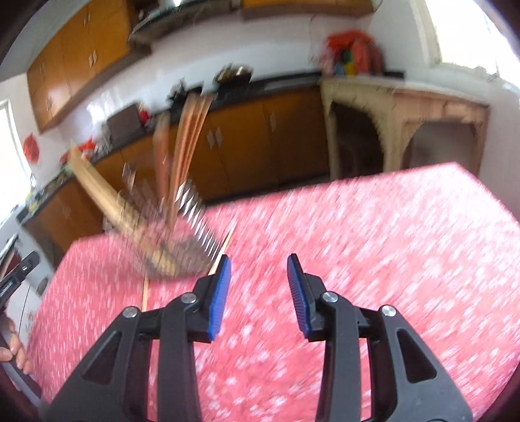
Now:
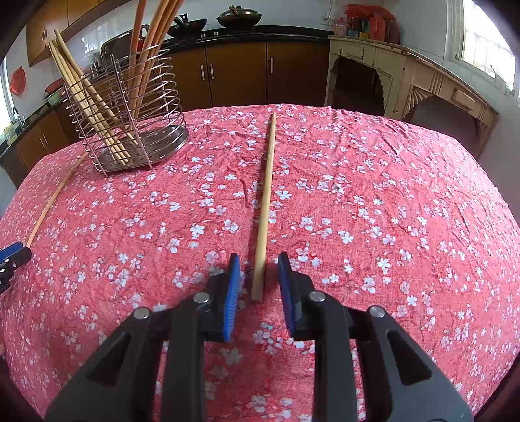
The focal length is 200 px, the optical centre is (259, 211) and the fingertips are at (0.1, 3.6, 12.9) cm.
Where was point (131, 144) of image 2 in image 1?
[168, 255]
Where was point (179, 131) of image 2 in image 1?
[208, 244]
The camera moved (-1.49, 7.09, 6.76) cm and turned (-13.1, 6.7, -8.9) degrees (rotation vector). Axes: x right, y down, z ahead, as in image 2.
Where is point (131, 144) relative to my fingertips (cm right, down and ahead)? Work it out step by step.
In image 1: (168, 255)
Lens distortion: too large to triangulate
Depth by eye ≈ 21.6 cm
Right of the camera ≈ -17.0 cm
Down from the camera ≈ -8.9 cm
Offset = (right, down, depth) − fingertips = (-17.0, -8.9, 21.6) − (0.1, 3.6, 12.9) = (-17.1, -12.5, 8.7) cm
Would the fingertips close on that exact spot? no
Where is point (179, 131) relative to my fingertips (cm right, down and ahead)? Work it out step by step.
In image 1: (208, 244)
Lens distortion: too large to triangulate
Depth by eye ≈ 22.8 cm
Right of the camera ≈ -10.2 cm
Down from the camera ≈ -10.4 cm
Offset = (right, down, depth) − fingertips = (-10.2, -10.4, 22.8) − (0.1, 3.6, 12.9) = (-10.3, -14.0, 9.9) cm
Would the fingertips close on that exact spot? no
